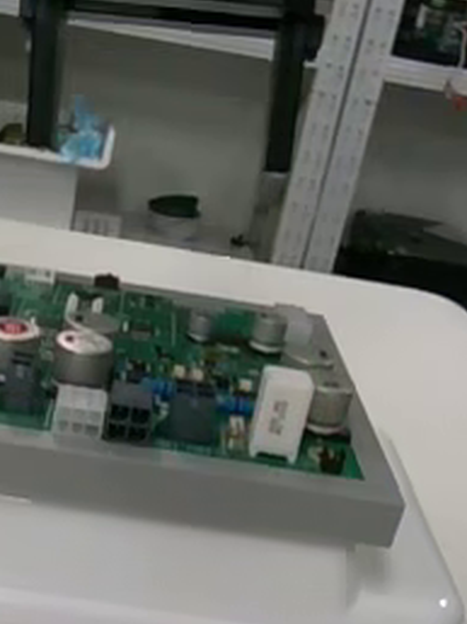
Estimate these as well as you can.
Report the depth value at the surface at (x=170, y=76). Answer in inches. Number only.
114.5
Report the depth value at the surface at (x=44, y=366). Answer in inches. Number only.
12.2
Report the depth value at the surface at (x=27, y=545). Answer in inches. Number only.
10.6
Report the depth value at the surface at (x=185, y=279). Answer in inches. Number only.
35.9
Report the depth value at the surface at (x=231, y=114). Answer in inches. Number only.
116.5
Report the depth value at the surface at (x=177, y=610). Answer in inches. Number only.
10.7
